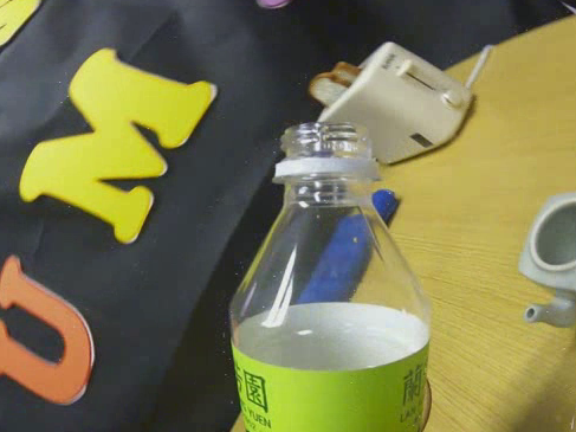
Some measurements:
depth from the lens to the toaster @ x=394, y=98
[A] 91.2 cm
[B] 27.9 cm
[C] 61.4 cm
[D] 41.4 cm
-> D
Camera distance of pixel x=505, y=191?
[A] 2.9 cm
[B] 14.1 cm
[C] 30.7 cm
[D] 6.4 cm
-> C
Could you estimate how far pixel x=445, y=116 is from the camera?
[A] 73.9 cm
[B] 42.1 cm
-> B
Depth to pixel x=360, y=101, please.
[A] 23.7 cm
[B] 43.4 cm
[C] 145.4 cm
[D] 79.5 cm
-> B
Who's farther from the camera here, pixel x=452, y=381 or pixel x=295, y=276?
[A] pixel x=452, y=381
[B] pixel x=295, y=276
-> A
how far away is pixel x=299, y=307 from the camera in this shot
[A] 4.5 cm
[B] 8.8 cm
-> B
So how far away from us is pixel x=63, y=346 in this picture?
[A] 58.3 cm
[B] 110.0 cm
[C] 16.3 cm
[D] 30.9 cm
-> A
